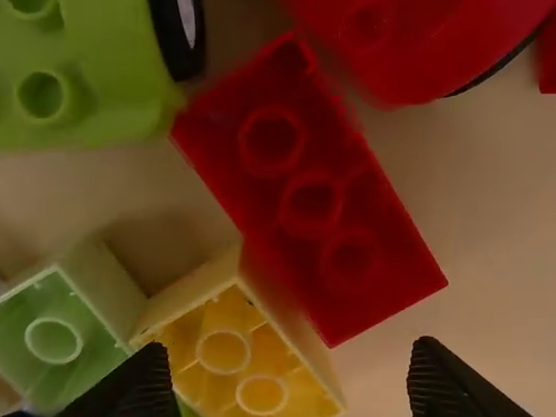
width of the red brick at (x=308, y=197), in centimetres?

3 centimetres

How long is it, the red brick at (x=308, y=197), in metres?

0.07 metres

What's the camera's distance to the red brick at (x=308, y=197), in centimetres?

10 centimetres

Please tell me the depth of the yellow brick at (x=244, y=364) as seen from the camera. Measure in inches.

4 inches

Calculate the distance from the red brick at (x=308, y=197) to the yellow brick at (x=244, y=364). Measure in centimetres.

5 centimetres

